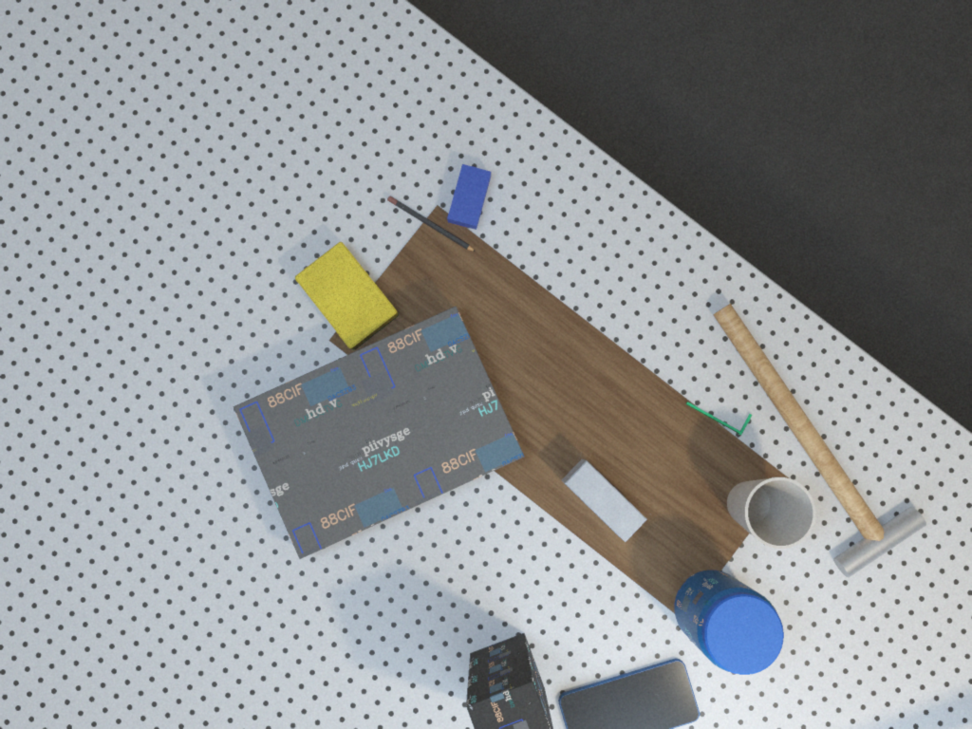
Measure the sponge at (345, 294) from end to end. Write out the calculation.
True span ≈ 11.2 cm
Endpoints: (317, 258), (375, 332)
Apparent span = √((375 − 317)² + (332 − 258)²) = 94 px
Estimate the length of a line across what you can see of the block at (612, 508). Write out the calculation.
True span ≈ 9.9 cm
Endpoints: (572, 468), (635, 530)
Apparent span = √((635 − 572)² + (530 − 468)²) = 88 px
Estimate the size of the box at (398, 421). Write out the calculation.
True span ≈ 27.9 cm
Endpoints: (266, 482), (489, 381)
Apparent span = √((489 − 266)² + (482 − 381)²) = 245 px
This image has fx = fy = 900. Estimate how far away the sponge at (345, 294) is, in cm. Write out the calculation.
Distance = focal length × true span ÷ apparent span = 900 × 11.2 ÷ 94 = 107.2 cm
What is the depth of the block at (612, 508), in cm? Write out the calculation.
Distance = focal length × true span ÷ apparent span = 900 × 9.9 ÷ 88 = 101.2 cm
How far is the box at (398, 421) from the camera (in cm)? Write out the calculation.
Distance = focal length × true span ÷ apparent span = 900 × 27.9 ÷ 245 = 102.5 cm
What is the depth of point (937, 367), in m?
1.776
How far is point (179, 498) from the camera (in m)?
1.073
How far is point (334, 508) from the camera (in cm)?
101.9
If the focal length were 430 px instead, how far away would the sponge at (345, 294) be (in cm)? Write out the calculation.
Distance = focal length × true span ÷ apparent span = 430 × 11.2 ÷ 94 = 51.2 cm
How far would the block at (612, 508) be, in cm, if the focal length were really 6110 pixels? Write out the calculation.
Distance = focal length × true span ÷ apparent span = 6110 × 9.9 ÷ 88 = 687.4 cm
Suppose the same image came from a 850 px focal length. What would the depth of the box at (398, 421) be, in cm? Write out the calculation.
Distance = focal length × true span ÷ apparent span = 850 × 27.9 ÷ 245 = 96.8 cm
